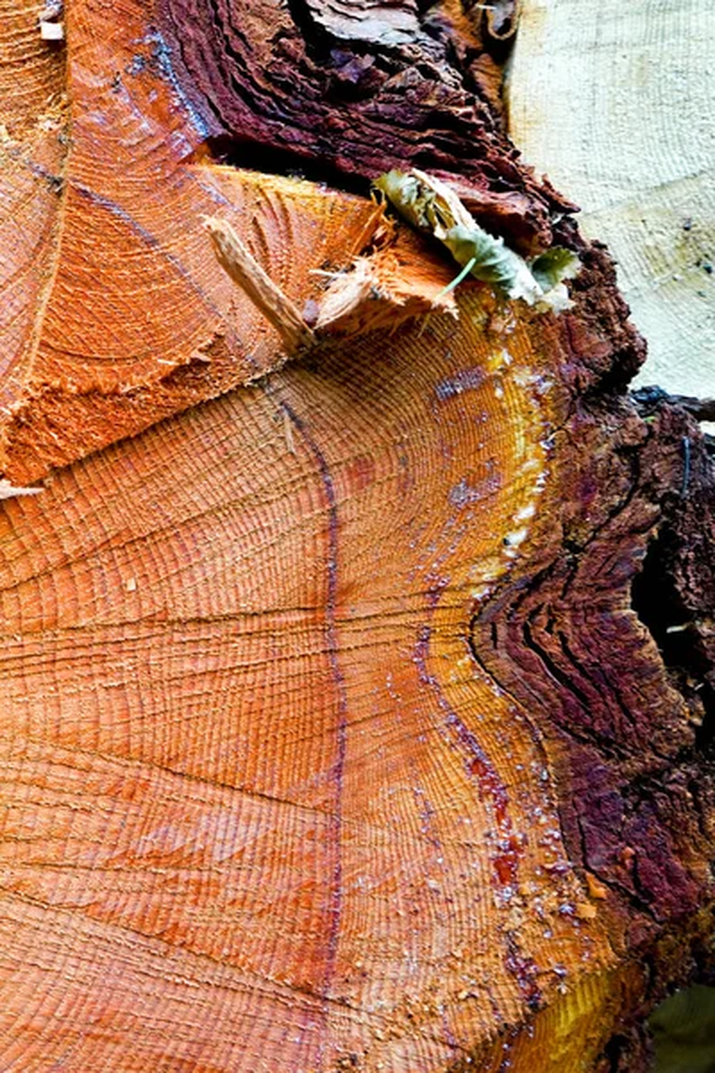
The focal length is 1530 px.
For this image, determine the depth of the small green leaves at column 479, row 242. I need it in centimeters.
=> Roughly 55.9 cm
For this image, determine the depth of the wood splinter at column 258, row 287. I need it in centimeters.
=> Roughly 54.1 cm
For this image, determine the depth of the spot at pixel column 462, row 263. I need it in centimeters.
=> Roughly 56.8 cm
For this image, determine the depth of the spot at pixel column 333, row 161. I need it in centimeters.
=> Roughly 58.4 cm
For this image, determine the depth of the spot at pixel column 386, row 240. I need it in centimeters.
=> Roughly 57.5 cm
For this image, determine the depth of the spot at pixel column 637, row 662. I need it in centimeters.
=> Roughly 57.8 cm
